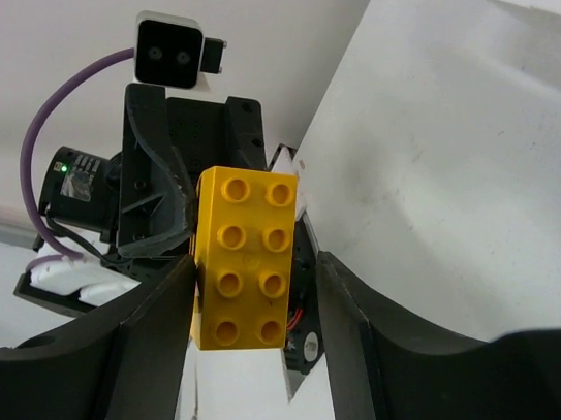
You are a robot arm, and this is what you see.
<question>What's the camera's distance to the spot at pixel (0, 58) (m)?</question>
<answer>0.577 m</answer>
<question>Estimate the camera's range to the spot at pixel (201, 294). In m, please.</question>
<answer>0.141 m</answer>
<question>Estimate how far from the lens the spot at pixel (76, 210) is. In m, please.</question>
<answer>0.292 m</answer>
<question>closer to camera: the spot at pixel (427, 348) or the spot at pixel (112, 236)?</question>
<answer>the spot at pixel (427, 348)</answer>
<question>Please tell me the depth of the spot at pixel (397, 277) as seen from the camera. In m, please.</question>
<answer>0.338 m</answer>
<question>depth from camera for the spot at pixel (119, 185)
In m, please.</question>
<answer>0.299 m</answer>
